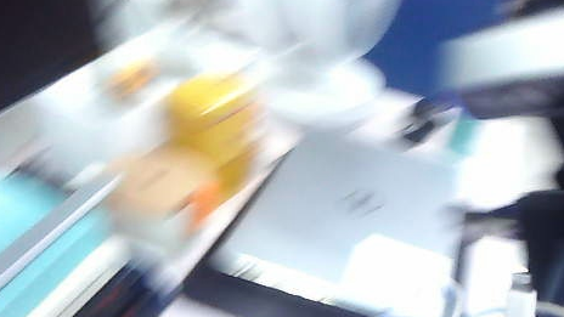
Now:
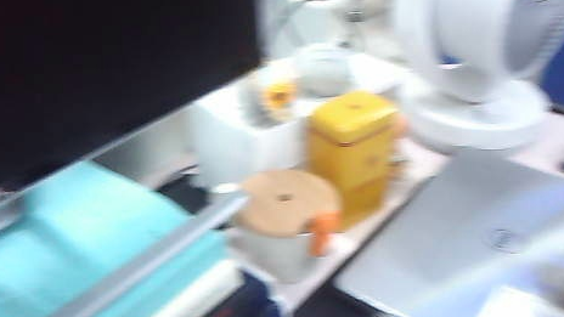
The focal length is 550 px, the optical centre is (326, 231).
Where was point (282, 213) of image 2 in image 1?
[160, 187]
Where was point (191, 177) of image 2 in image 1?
[47, 163]
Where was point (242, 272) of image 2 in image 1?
[127, 249]
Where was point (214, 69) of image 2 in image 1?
[76, 47]
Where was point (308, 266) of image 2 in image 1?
[191, 237]
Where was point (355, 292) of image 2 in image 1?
[240, 255]
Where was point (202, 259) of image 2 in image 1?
[87, 238]
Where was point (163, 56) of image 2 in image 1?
[25, 33]
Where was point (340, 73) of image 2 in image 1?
[197, 52]
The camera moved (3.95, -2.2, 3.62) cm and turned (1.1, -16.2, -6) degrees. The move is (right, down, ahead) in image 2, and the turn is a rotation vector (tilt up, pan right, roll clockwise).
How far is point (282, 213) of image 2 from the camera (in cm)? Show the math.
Match in image 1: (160, 187)
Lens distortion: small
Without the rotation = (160, 187) rotated by (-1.1, 16.2, 6) degrees = (325, 191)
Disparity in x = 325 − 282 = 43 px
Pixels from centre = 325 − 326 = -1 px
Depth = (focal length × move right − pixels from centre × move ahead) / disparity = (550 × 3.95 − (-1) × 3.62) / 43 = (2172.5 − (-3.62)) / 43 = 2176.12 / 43 = 50.6 cm
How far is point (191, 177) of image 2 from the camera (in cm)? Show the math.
Match in image 1: (47, 163)
Lens distortion: small
Without the rotation = (47, 163) rotated by (-1.1, 16.2, 6) degrees = (229, 161)
Disparity in x = 229 − 191 = 38 px
Pixels from centre = 229 − 326 = -97 px
Depth = (focal length × move right − pixels from centre × move ahead) / disparity = (550 × 3.95 − (-97) × 3.62) / 38 = (2172.5 − (-351.14)) / 38 = 2523.64 / 38 = 66.4 cm
